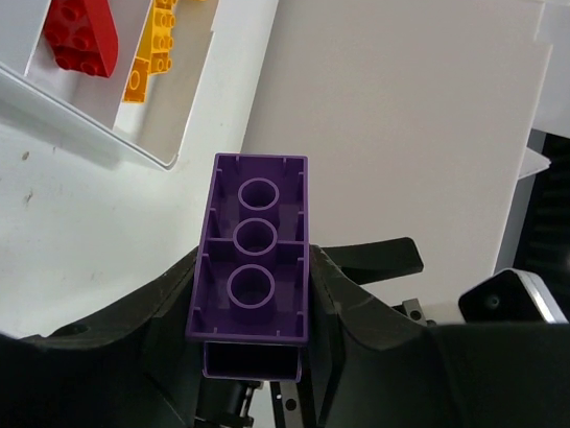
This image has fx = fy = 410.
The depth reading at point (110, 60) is 22.7 cm.
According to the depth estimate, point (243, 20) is 58.3 cm from the camera.
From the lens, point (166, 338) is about 8.4 cm away.
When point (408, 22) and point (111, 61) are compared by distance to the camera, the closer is point (111, 61).
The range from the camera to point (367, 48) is 81.6 cm.
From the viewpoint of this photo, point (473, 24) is 80.1 cm away.
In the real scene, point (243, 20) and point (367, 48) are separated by 33.0 cm, point to point.
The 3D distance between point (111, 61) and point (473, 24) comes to 79.6 cm.
